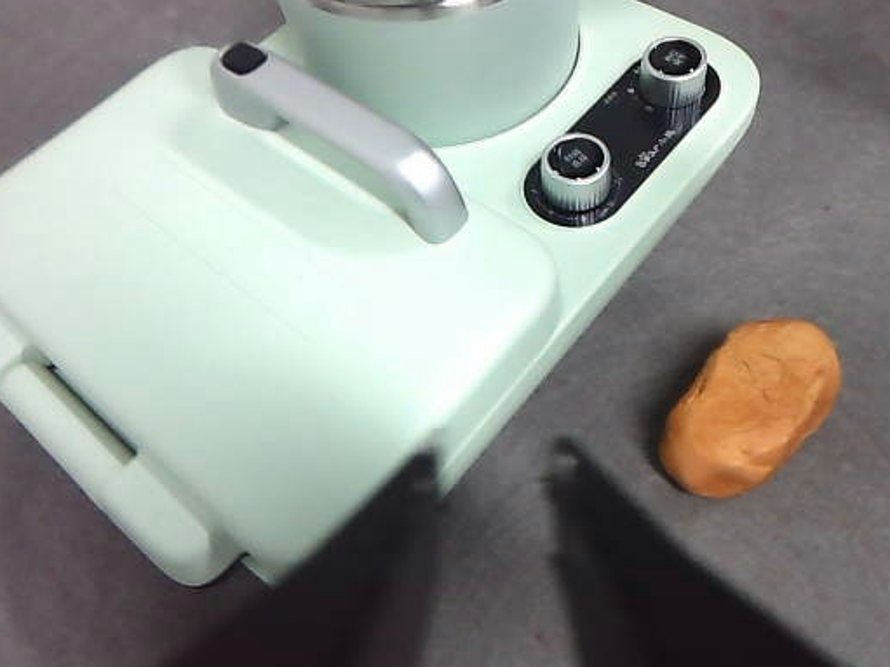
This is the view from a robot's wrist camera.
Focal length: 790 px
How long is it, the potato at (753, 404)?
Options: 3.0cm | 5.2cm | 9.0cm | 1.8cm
9.0cm
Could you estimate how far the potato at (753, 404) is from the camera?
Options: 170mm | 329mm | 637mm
329mm
